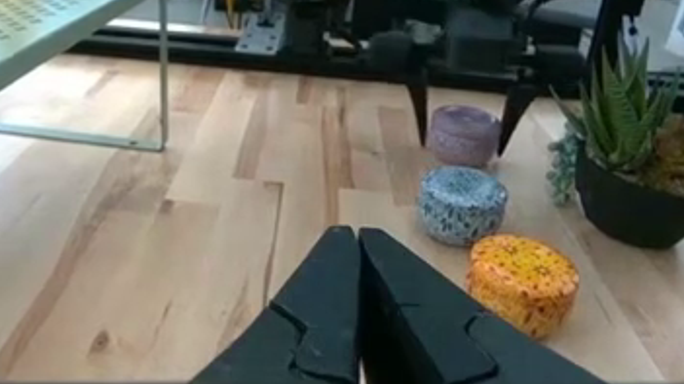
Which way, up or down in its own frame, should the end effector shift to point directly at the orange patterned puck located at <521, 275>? down
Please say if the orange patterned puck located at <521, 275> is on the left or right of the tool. right
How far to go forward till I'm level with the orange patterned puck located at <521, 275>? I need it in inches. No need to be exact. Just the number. 9
